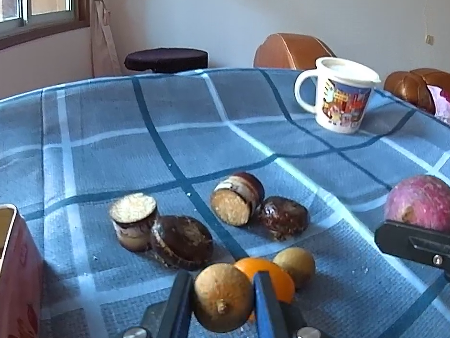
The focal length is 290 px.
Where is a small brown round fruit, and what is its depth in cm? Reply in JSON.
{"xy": [224, 293], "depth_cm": 10.5}
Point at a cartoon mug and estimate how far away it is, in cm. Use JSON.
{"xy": [345, 84], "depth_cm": 35.1}
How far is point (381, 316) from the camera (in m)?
0.16
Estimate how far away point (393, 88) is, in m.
2.03
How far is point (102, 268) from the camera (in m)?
0.18
